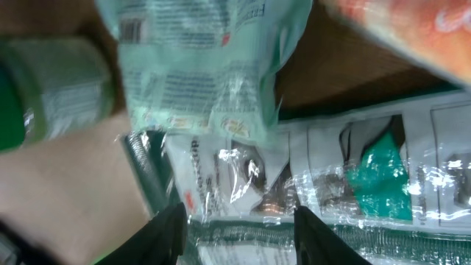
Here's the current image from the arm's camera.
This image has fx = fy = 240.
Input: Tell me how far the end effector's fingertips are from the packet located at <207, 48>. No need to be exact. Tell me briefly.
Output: Roughly 3 in.
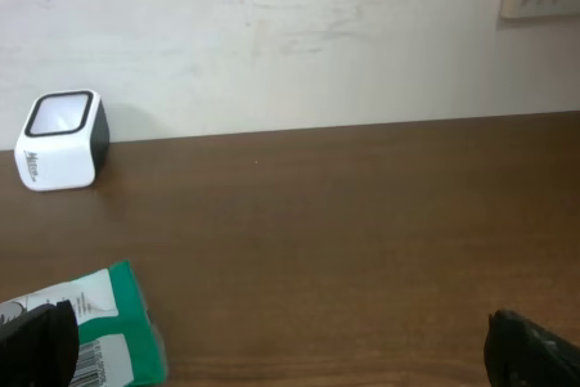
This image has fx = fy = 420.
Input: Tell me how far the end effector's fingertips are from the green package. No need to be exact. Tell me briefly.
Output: Roughly 9 in.
